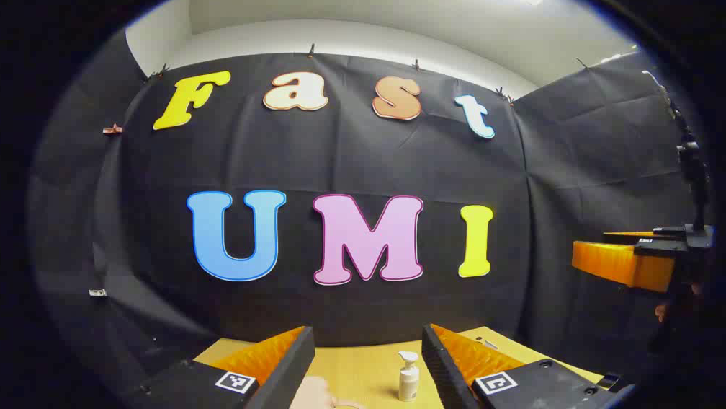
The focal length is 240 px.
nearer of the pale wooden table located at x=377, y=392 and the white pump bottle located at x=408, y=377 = white pump bottle
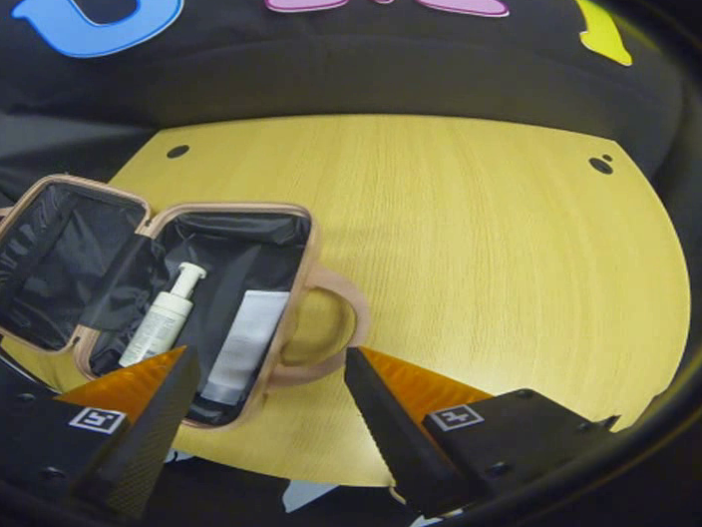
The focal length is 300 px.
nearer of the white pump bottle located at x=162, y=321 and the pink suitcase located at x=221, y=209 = white pump bottle
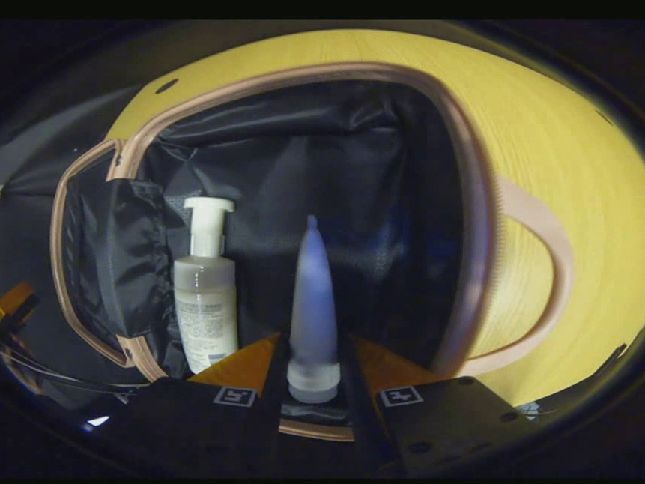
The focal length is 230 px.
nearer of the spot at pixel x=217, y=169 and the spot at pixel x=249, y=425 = spot at pixel x=249, y=425
